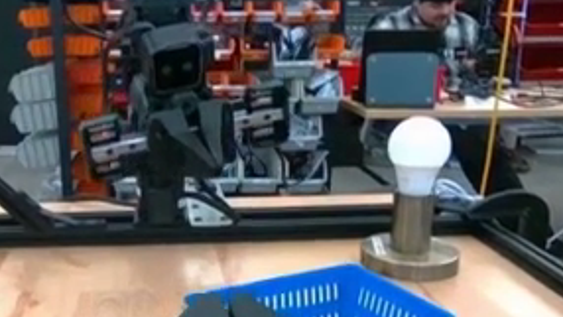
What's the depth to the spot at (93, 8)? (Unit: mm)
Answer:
roughly 2334 mm
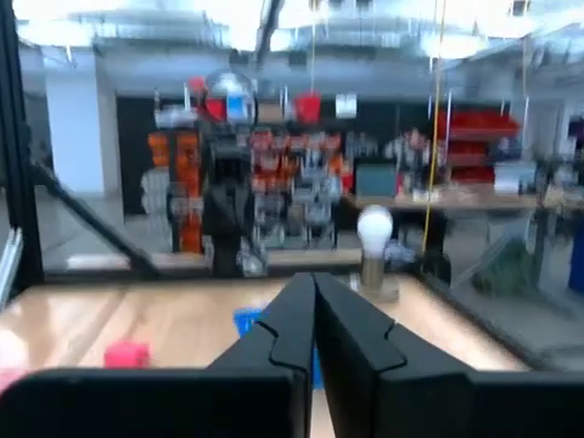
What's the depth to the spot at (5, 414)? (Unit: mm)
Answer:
roughly 33 mm
